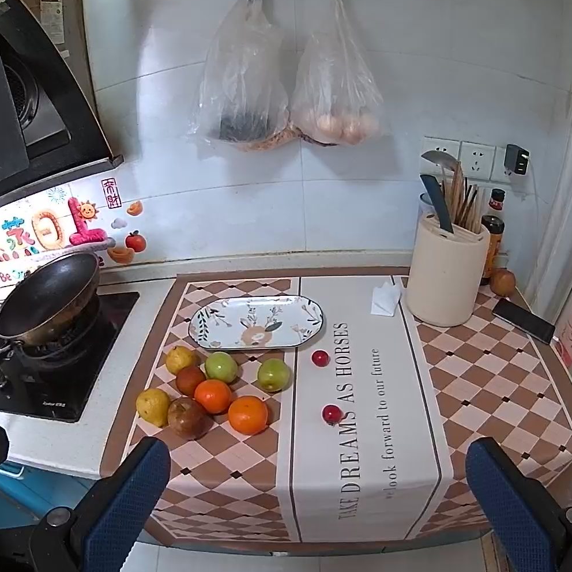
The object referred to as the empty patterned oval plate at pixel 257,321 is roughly 28.6 cm long.
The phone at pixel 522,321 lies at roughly 73.0 cm from the camera.
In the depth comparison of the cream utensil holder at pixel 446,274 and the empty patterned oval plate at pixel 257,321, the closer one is the cream utensil holder.
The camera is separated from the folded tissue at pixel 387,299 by 77.6 cm.
